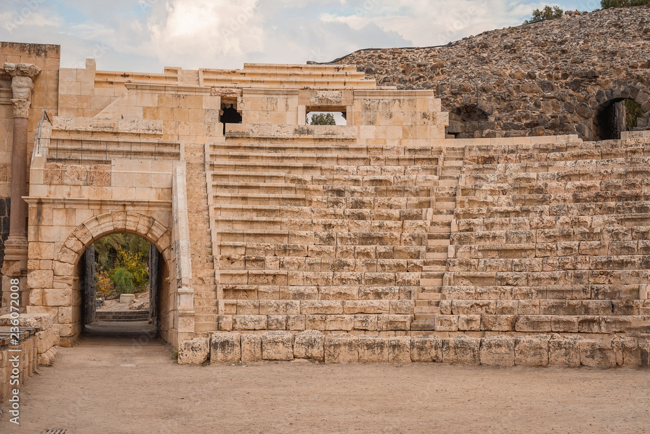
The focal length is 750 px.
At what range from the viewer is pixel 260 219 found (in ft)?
43.0

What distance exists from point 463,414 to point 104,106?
13.3m

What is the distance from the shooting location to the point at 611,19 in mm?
24359

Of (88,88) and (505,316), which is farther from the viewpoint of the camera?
(88,88)

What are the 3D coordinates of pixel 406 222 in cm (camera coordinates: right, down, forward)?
(142, 10, 1311)

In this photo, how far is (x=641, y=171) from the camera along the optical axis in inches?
538

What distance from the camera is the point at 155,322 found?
17969mm

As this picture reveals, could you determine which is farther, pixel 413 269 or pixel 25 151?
pixel 25 151

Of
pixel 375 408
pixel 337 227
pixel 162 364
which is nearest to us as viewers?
pixel 375 408

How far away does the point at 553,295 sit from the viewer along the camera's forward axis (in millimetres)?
10922

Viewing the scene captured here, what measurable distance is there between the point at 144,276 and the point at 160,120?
1434 centimetres

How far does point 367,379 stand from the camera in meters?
9.02

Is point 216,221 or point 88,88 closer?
point 216,221

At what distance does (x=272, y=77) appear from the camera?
19609 mm

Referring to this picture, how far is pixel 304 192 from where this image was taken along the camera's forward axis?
14.2m

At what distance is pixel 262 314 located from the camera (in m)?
11.3

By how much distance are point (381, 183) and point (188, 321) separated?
17.5ft

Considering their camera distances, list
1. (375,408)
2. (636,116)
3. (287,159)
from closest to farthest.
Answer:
1. (375,408)
2. (287,159)
3. (636,116)

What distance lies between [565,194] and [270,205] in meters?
5.26

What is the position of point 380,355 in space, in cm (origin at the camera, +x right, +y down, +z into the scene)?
(75, 186, 1008)

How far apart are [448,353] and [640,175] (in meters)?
6.09

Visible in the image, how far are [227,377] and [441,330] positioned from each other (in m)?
3.31

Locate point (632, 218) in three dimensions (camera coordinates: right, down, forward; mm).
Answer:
(4975, 32, 12172)
